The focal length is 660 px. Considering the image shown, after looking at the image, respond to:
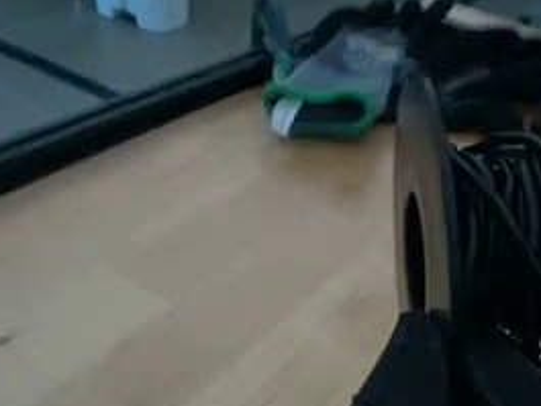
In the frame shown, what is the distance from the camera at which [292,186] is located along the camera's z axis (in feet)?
1.27

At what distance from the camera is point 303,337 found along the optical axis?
288 mm

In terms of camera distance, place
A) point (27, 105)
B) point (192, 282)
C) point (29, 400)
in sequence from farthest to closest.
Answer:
point (27, 105) > point (192, 282) > point (29, 400)

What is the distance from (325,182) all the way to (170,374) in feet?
0.54

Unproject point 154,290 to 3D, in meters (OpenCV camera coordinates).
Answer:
(-0.051, 0.040, 0.312)

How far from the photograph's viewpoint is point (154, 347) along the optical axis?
28.2cm

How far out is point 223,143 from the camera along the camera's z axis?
0.43 metres

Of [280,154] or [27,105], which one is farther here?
[27,105]

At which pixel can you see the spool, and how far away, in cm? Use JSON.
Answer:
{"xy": [525, 233], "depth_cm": 11.1}

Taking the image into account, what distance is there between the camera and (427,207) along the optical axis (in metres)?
0.11

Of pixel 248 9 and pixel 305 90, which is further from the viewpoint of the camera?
pixel 248 9

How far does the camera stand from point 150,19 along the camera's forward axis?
277.6 cm

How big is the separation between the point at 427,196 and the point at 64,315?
22.3 cm

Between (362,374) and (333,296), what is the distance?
0.05 m

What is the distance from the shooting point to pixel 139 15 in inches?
109.52

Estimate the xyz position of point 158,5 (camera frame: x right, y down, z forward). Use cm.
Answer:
(-42.1, -77.0, 274.7)

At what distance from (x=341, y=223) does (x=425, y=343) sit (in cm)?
27.1

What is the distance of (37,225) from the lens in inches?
13.85
